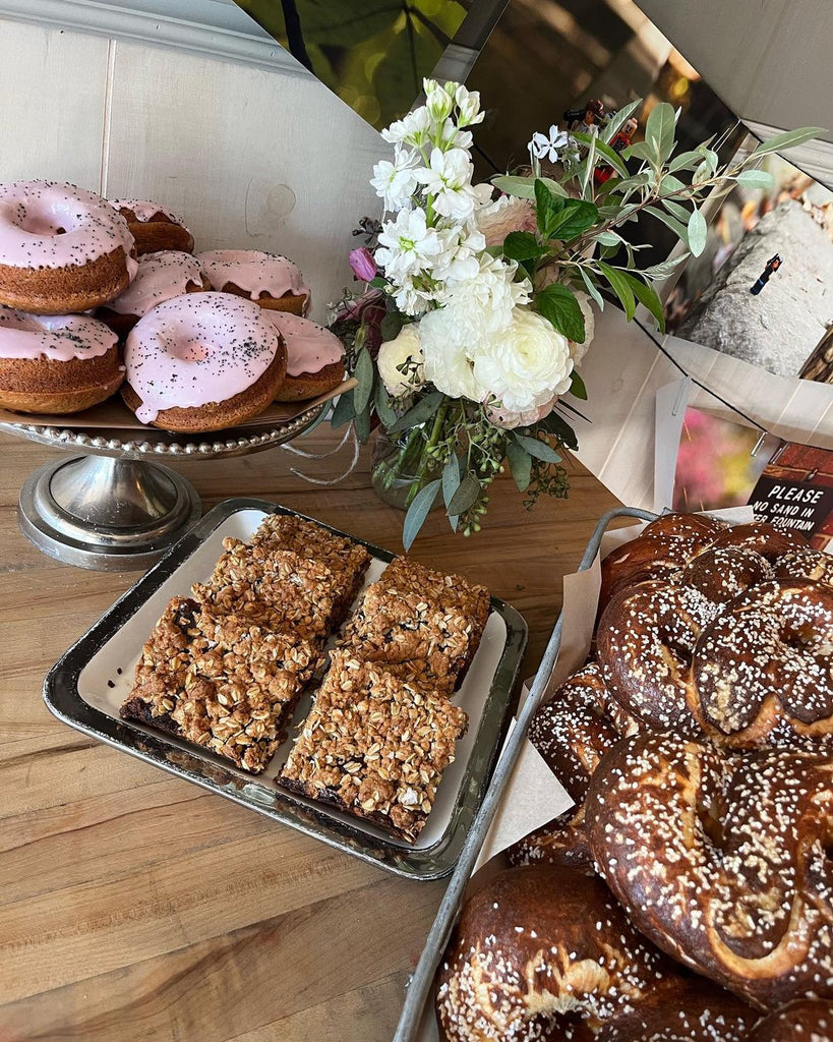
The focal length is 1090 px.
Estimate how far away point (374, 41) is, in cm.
68.9
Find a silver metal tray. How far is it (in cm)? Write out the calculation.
Pixel: (488, 811)
Edges: (397, 1040), (621, 507)
Apparent span = √((621 - 397)² + (1040 - 507)²) = 578 px
True span ≈ 25.8 cm
Distance from the camera = focal length × true span / apparent span = 1090 × 25.8 / 578 = 48.7 cm
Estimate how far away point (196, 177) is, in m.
0.727
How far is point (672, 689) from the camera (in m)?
0.521
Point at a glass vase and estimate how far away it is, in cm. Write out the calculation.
Pixel: (401, 467)
Edges: (399, 435), (405, 510)
Apparent span = √((405 - 399)² + (510 - 435)²) = 75 px
True span ≈ 5.2 cm
Distance from the camera = focal length × true span / apparent span = 1090 × 5.2 / 75 = 75.6 cm
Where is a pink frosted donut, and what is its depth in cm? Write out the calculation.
Pixel: (203, 363)
Edges: (122, 389), (282, 343)
Apparent span = √((282 - 122)² + (389 - 343)²) = 166 px
True span ≈ 8.9 cm
Distance from the camera = focal length × true span / apparent span = 1090 × 8.9 / 166 = 58.4 cm
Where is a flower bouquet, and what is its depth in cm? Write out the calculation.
Pixel: (507, 293)
Edges: (377, 488), (640, 101)
Apparent span = √((640 - 377)² + (488 - 101)²) = 468 px
True span ≈ 26.8 cm
Distance from the camera = focal length × true span / apparent span = 1090 × 26.8 / 468 = 62.4 cm
